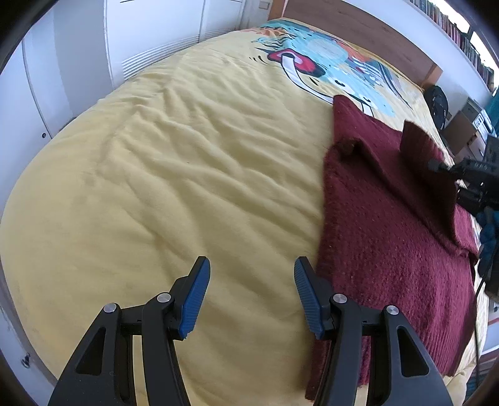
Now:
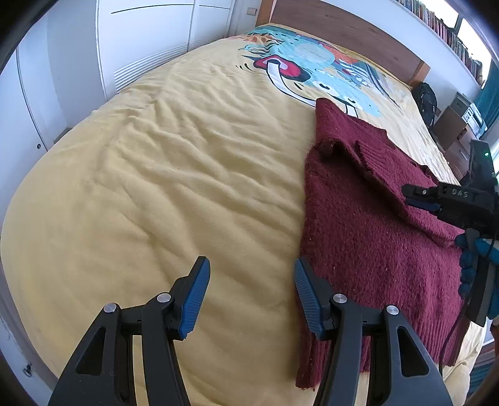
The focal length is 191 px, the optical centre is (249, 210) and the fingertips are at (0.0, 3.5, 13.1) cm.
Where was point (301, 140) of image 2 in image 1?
[319, 137]
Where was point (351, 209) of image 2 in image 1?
[370, 214]
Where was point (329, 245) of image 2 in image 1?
[348, 252]
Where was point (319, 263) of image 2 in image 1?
[338, 271]
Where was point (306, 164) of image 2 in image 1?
[325, 163]
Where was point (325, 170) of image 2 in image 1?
[345, 171]
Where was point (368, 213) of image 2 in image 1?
[386, 219]
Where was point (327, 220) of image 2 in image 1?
[347, 226]
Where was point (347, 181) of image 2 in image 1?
[366, 183]
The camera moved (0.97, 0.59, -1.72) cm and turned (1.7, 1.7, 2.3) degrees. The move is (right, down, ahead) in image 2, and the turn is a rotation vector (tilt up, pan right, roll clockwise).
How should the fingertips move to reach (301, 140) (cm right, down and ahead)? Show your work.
Match in image 1: (319, 137)
Lens distortion: too large to triangulate
Depth by eye ≈ 27.8 cm
Right of the camera ≈ 8.1 cm
Down from the camera ≈ -10.9 cm
Offset = (right, down, depth) - fingertips = (8.1, -10.9, 27.8) - (0.0, 3.5, 13.1) = (8.1, -14.4, 14.7) cm
Would closing now pinch that exact spot? no
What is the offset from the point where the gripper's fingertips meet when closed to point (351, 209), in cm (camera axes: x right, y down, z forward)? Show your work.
Match in image 1: (370, 214)
Lens distortion: too large to triangulate
Depth by eye ≈ 21.6 cm
Right of the camera ≈ 12.8 cm
Down from the camera ≈ 0.0 cm
Offset = (right, down, depth) - fingertips = (12.8, 0.0, 21.6) - (0.0, 3.5, 13.1) = (12.8, -3.5, 8.5) cm
Would closing now pinch that exact spot? no
